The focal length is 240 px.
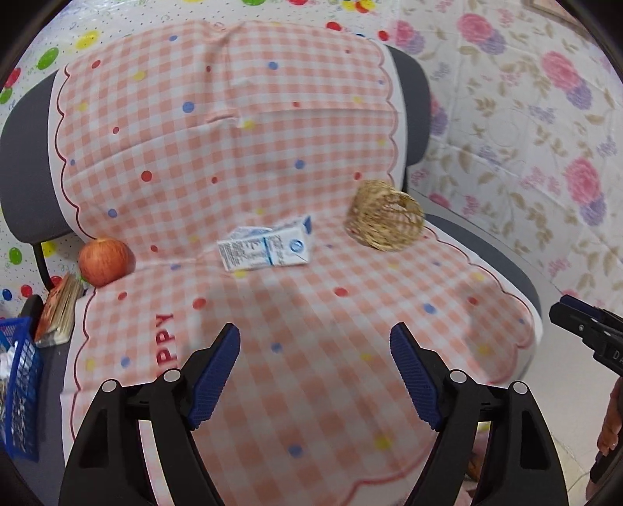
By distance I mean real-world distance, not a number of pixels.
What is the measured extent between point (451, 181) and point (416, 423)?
2.081 feet

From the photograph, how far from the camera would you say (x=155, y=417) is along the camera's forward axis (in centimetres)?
4.8

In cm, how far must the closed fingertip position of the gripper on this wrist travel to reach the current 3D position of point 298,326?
7.9

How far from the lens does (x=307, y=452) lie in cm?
12.3

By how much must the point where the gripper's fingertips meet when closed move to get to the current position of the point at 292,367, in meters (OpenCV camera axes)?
(-0.016, 0.044, 0.043)

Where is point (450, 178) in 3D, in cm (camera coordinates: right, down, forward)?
(38.5, -24.4, 56.6)

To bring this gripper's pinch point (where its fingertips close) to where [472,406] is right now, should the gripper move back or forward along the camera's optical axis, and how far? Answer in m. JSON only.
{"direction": "back", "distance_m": 0.077}

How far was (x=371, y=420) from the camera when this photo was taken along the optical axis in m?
0.144

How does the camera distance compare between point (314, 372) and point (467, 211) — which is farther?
point (467, 211)

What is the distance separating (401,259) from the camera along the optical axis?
317mm

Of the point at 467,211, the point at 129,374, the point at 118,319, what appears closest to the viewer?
the point at 129,374

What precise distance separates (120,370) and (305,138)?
0.365m

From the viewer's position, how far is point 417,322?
0.227 m

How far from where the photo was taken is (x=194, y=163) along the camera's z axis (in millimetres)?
256

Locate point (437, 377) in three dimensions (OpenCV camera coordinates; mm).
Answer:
(44, 40, 70)

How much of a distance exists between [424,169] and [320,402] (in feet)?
2.269

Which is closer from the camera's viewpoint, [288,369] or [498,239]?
[288,369]

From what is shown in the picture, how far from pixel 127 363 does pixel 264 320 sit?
14.6 cm

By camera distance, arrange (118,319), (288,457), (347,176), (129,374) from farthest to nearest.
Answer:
(347,176)
(118,319)
(129,374)
(288,457)

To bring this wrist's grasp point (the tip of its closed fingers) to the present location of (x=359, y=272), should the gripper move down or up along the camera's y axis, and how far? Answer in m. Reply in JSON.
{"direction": "up", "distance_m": 0.026}

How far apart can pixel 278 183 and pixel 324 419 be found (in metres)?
0.309

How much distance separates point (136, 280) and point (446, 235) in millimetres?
482

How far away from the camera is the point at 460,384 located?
0.064 metres

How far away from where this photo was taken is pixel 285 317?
8.49 inches

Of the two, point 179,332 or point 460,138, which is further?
point 460,138

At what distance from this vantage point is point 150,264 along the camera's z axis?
1.002 ft

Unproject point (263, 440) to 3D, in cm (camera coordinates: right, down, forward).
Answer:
(-3.3, 11.5, 12.5)
